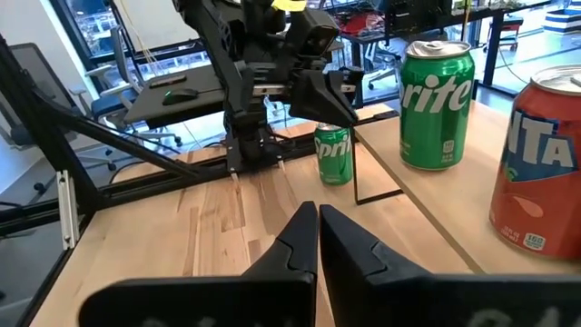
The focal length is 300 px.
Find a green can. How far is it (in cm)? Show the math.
Position in the image: (331, 135)
Endpoints: (317, 154), (350, 152)
Apparent size = sqrt((350 - 317)**2 + (154 - 152)**2) = 33 px
Physical size ~ 6.0 cm
Depth = focal length * physical size / apparent size = 300 * 6.0 / 33 = 54.5 cm
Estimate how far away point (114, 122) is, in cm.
261.7
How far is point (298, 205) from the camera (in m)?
0.540
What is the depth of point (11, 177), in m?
2.704
